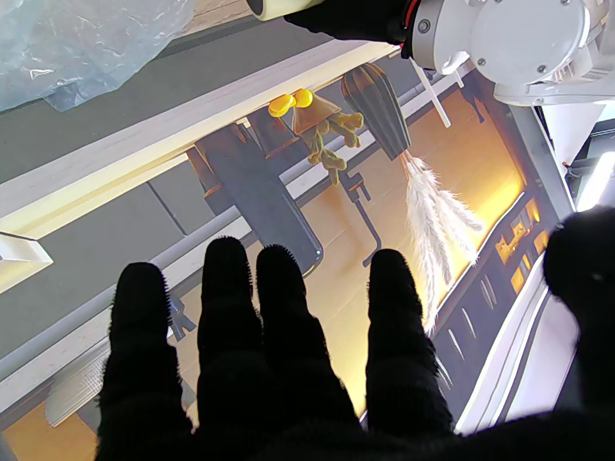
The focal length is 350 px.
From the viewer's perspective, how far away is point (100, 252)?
41.2cm

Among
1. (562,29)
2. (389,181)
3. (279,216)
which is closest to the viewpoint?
(562,29)

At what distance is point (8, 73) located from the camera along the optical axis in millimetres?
330

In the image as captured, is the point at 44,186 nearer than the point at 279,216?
Yes

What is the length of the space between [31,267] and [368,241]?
49.1 centimetres

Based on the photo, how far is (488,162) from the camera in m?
0.897

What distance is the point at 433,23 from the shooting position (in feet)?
1.014

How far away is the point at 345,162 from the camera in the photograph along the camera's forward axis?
2.065ft

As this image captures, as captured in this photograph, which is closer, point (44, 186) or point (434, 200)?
point (44, 186)

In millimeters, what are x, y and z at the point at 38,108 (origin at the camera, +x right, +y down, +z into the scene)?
(-313, -142, 399)

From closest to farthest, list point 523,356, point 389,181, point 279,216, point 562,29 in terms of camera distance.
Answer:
1. point 562,29
2. point 279,216
3. point 389,181
4. point 523,356

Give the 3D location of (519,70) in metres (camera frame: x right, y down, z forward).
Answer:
(0.169, -0.128, 0.279)

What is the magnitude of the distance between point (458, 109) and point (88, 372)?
34.96 inches

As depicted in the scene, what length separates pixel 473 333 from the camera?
0.783m

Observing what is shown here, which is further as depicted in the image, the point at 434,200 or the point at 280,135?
the point at 434,200

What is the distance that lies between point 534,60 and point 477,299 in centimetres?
64.7

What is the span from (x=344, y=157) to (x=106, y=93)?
1.236ft

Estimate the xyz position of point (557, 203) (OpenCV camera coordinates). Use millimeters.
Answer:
(771, -83, 1086)

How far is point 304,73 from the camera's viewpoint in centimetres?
60.4

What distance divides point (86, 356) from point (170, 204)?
20.3 cm

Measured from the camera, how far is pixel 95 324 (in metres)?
0.400

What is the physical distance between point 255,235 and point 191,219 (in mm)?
95

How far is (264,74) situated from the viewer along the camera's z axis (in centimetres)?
56.3
